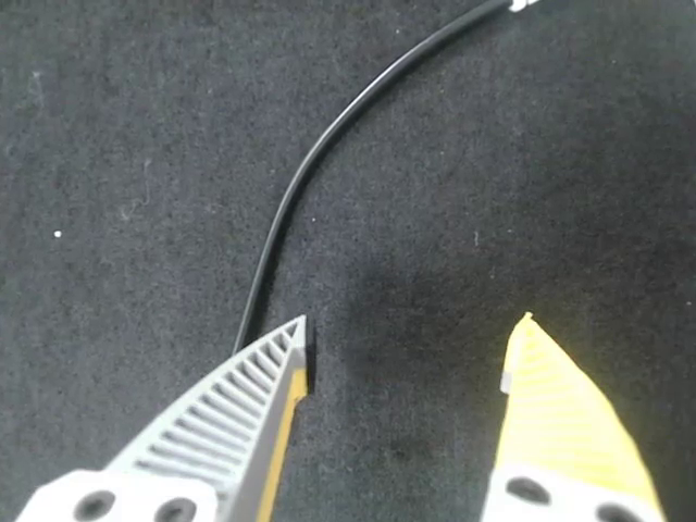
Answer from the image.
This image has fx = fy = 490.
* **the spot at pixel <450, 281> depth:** 14.1 centimetres
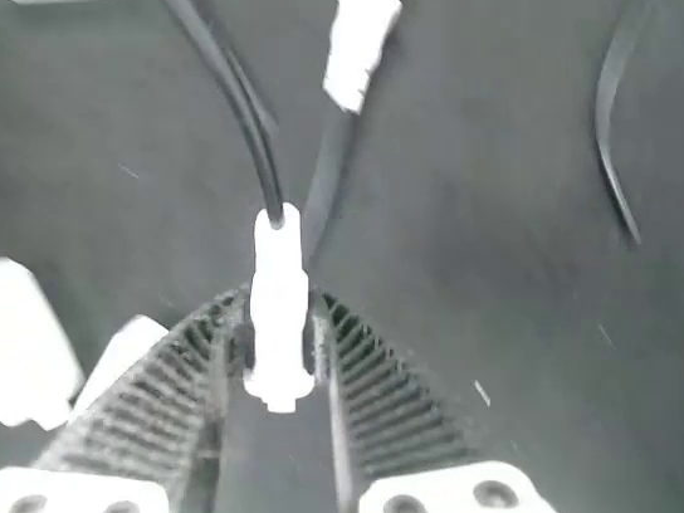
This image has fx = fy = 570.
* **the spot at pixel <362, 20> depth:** 20.8 centimetres
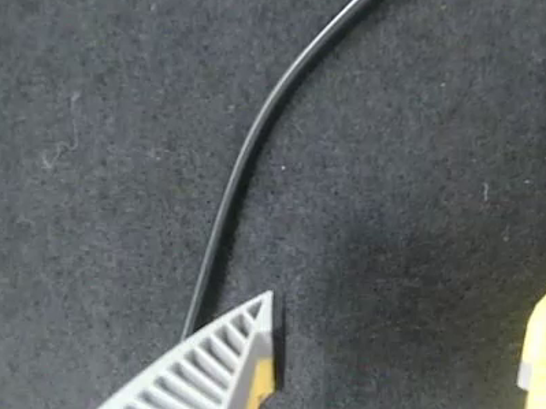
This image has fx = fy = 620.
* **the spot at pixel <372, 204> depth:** 14.3 centimetres
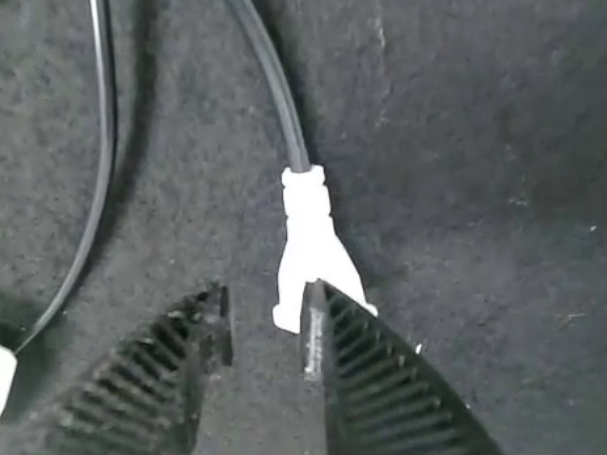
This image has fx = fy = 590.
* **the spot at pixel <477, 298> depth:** 15.0 centimetres
